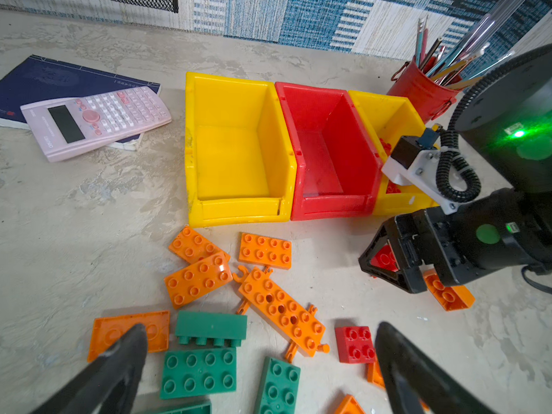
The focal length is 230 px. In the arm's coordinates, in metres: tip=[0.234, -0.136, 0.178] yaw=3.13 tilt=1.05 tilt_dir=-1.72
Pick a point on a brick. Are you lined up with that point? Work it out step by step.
Brick: pixel (201, 371)
Spot straight below the gripper: (222, 347)
Gap right in the picture ≈ -0.017 m
Gap up in the picture ≈ -0.017 m
Picture right, in the arm's axes = (cos(yaw), sin(yaw)) = (cos(3.13), sin(3.13)) = (-1.000, 0.012)
Picture up, in the arm's axes = (-sin(yaw), cos(yaw)) = (-0.012, -1.000)
Move = gap right * picture right + gap up * picture up = -0.017 * (-1.000, 0.012) + (-0.017) * (-0.012, -1.000) = (0.017, 0.017) m
New position = tip + move = (0.234, -0.136) + (0.017, 0.017) = (0.251, -0.119) m
Distance to move = sqrt(0.017^2 + 0.017^2) = 0.024 m
Lined up (within 0.02 m)? 0.024 >= 0.02, so no
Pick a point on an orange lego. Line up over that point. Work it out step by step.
Orange lego: pixel (201, 278)
Spot straight below the gripper: (222, 347)
Gap right in the picture ≈ -0.026 m
Gap up in the picture ≈ 0.058 m
Picture right, in the arm's axes = (cos(yaw), sin(yaw)) = (cos(3.13), sin(3.13)) = (-1.000, 0.012)
Picture up, in the arm's axes = (-sin(yaw), cos(yaw)) = (-0.012, -1.000)
Move = gap right * picture right + gap up * picture up = -0.026 * (-1.000, 0.012) + 0.058 * (-0.012, -1.000) = (0.025, -0.058) m
New position = tip + move = (0.234, -0.136) + (0.025, -0.058) = (0.259, -0.194) m
Distance to move = sqrt(0.025^2 + (-0.058)^2) = 0.063 m
Lined up before moving (within 0.02 m)? 0.063 >= 0.02, so no
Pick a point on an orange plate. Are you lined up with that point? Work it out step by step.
Orange plate: pixel (260, 250)
Spot straight below the gripper: (222, 347)
Gap right in the picture ≈ 0.038 m
Gap up in the picture ≈ 0.092 m
Picture right, in the arm's axes = (cos(yaw), sin(yaw)) = (cos(3.13), sin(3.13)) = (-1.000, 0.012)
Picture up, in the arm's axes = (-sin(yaw), cos(yaw)) = (-0.012, -1.000)
Move = gap right * picture right + gap up * picture up = 0.038 * (-1.000, 0.012) + 0.092 * (-0.012, -1.000) = (-0.039, -0.092) m
New position = tip + move = (0.234, -0.136) + (-0.039, -0.092) = (0.195, -0.228) m
Distance to move = sqrt((-0.039)^2 + (-0.092)^2) = 0.100 m
Lined up (within 0.02 m)? 0.100 >= 0.02, so no
